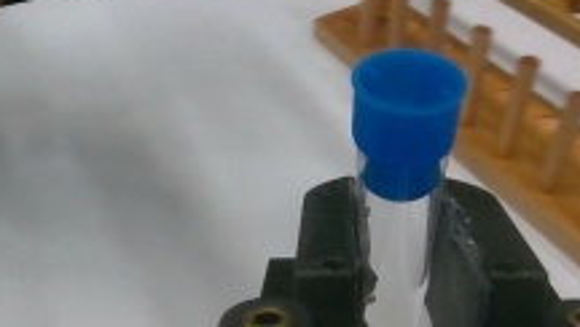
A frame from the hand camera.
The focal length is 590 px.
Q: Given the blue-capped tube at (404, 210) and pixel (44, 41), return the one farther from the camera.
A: pixel (44, 41)
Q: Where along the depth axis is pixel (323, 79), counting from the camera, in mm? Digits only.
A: 375
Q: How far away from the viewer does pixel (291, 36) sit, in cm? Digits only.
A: 41.3
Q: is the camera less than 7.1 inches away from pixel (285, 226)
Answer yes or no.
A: no
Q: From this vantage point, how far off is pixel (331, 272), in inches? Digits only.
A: 2.9
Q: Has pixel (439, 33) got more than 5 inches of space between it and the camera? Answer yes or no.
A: yes
